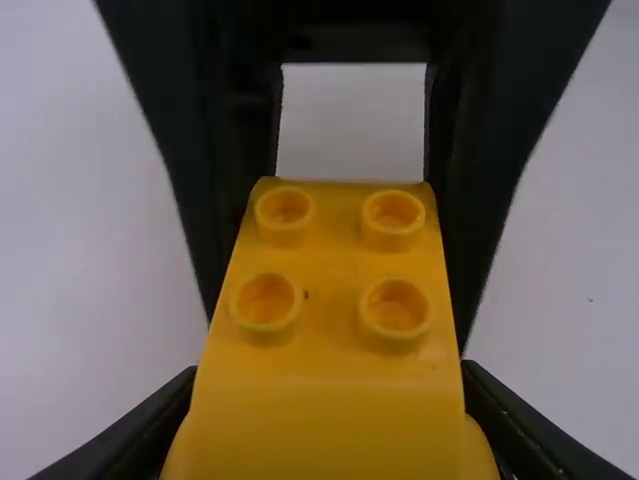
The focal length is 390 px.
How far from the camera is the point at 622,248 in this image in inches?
5.23

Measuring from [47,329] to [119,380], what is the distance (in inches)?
1.22

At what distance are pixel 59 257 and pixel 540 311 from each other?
15.9 cm

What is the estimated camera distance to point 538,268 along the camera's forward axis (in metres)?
0.128

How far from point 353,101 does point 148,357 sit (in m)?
0.148

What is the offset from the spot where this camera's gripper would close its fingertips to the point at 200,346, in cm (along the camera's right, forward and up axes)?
(-3.7, 1.7, 0.5)

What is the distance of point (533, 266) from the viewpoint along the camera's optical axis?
128 millimetres

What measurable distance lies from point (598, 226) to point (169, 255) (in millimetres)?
152

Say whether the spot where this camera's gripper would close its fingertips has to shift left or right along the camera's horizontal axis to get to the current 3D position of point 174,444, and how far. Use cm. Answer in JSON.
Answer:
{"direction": "left", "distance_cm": 2.2}

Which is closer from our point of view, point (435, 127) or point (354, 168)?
point (435, 127)

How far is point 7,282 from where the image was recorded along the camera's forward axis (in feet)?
0.416

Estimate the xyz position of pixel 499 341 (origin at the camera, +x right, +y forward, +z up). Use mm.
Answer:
(49, 112, -28)

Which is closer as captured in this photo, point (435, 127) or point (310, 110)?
point (435, 127)

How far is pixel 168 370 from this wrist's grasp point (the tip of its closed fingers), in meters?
0.046

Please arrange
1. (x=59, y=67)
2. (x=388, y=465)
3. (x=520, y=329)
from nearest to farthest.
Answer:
(x=388, y=465), (x=520, y=329), (x=59, y=67)

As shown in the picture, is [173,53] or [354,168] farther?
[354,168]

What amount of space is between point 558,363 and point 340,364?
0.279 feet

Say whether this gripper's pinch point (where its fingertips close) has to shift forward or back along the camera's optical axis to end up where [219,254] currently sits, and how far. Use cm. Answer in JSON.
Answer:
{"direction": "back", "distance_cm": 2.6}

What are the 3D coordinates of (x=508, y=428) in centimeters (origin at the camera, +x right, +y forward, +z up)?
(2.9, 6.2, -2.9)

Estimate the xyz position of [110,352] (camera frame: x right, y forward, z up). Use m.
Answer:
(-0.062, 0.111, -0.031)

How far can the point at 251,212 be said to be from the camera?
0.068 m

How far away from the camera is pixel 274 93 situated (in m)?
0.099

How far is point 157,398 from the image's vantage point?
0.233 feet

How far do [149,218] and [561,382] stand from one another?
0.470 ft

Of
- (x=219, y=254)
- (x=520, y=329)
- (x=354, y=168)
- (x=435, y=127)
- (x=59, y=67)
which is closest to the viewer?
(x=219, y=254)

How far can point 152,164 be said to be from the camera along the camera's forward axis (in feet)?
0.541

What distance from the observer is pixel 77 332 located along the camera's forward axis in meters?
0.115
